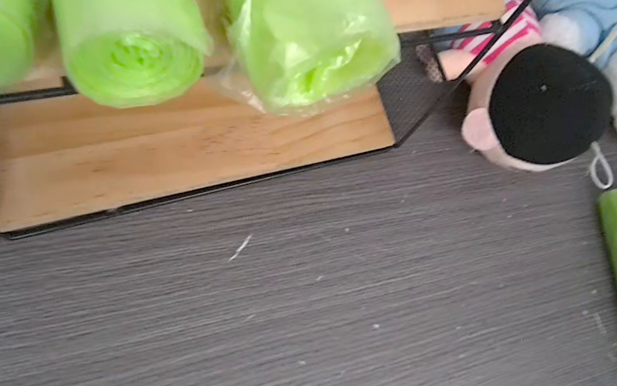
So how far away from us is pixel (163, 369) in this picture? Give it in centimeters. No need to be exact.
32 cm

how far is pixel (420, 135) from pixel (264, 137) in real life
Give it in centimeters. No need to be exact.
14 cm

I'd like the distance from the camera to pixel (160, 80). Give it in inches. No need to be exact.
7 in

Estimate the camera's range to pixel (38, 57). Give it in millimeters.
178 mm

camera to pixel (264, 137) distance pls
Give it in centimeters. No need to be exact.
38 cm

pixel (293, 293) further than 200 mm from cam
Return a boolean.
true

